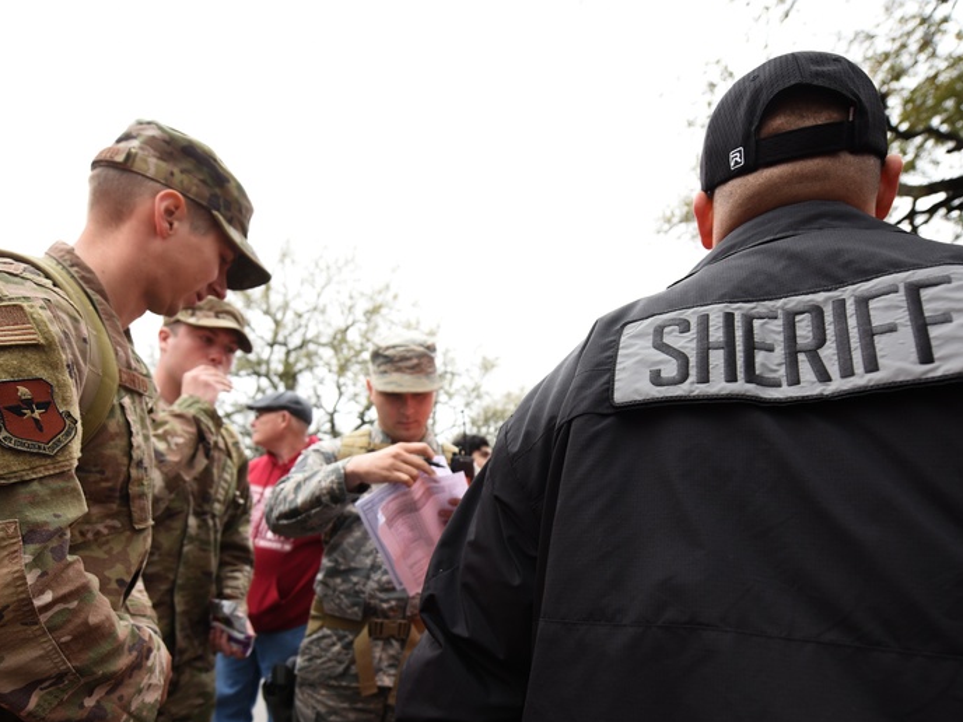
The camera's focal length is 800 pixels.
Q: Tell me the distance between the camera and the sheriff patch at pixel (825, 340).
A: 59.3 cm.
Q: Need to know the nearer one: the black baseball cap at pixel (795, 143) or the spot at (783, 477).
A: The spot at (783, 477).
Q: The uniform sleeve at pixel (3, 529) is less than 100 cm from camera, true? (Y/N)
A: Y.
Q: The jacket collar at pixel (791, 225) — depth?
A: 68.4 cm.
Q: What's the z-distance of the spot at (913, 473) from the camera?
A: 54.7 cm.
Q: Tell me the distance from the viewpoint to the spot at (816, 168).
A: 70.8 cm.
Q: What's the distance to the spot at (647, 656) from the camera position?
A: 58.6 cm.
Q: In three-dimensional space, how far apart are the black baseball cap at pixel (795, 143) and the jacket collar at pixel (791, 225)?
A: 8.6 cm.
